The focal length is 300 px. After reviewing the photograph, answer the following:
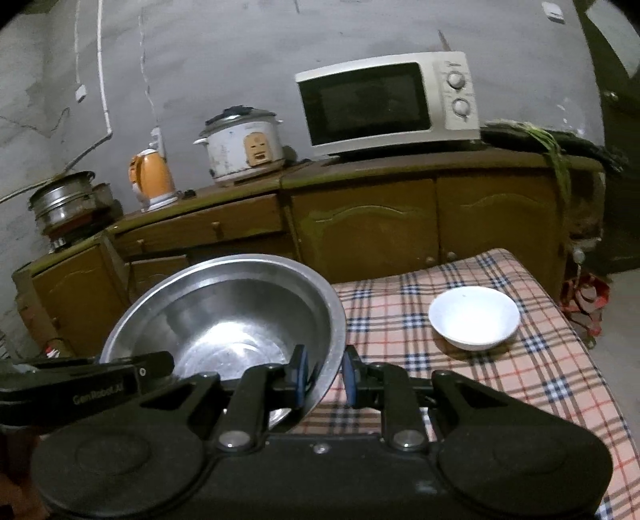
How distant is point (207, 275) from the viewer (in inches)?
8.50

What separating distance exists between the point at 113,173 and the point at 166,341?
183.9 cm

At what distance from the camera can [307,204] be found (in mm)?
774

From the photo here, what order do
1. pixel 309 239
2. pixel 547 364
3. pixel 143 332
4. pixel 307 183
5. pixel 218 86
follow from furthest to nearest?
pixel 218 86, pixel 309 239, pixel 307 183, pixel 547 364, pixel 143 332

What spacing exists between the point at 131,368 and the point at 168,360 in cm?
3.8

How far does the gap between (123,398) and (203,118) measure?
4.678ft

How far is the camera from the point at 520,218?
25.42 inches

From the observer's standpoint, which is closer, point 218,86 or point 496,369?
point 496,369

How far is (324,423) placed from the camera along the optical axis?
37.3cm

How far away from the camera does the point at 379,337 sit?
0.511m

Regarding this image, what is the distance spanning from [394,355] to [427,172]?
457 mm

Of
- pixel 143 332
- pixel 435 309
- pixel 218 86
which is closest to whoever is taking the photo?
pixel 143 332

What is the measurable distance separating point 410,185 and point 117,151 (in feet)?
5.457

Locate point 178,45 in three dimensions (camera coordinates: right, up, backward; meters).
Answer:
(-0.712, 1.176, -1.006)

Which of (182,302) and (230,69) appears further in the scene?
(230,69)

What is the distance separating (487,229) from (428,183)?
0.199 m

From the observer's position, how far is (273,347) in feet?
0.637

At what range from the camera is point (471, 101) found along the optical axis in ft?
1.979

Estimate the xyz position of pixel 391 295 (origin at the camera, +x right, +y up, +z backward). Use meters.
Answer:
(0.145, -0.031, -0.606)

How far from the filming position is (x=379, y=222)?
0.752 m

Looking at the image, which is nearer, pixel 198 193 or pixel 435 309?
pixel 435 309

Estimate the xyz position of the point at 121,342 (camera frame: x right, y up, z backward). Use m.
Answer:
(-0.136, -0.042, -0.167)

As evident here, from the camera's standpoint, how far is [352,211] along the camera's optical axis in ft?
2.477
